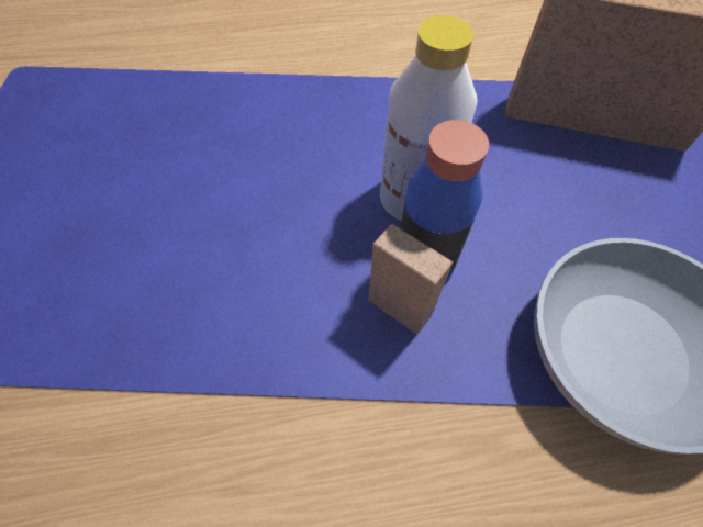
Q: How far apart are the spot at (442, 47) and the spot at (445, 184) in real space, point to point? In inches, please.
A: 3 inches.
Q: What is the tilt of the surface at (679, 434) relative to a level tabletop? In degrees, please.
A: 46 degrees.
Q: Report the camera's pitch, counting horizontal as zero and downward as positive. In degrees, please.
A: 61 degrees.
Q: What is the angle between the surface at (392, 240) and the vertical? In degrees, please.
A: 90 degrees.
